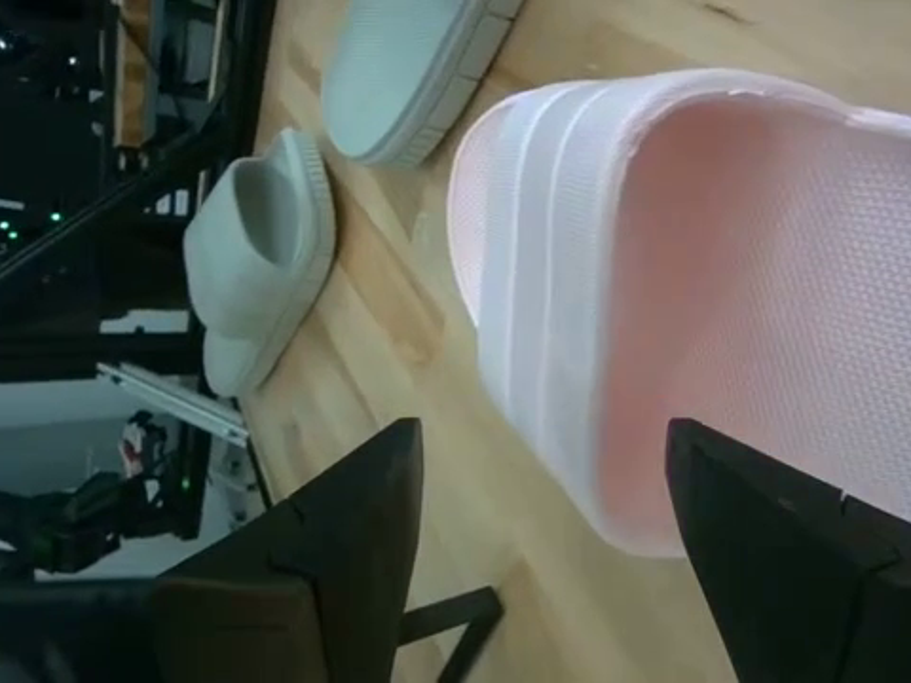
- teleop check: sideways distance from claw to the pink slide?
A. 5.3cm left
B. 5.3cm right
- B.
- If I'm looking through this camera, how far away is the pink slide?
A. 91.0cm
B. 49.3cm
C. 26.7cm
D. 14.4cm
- D.
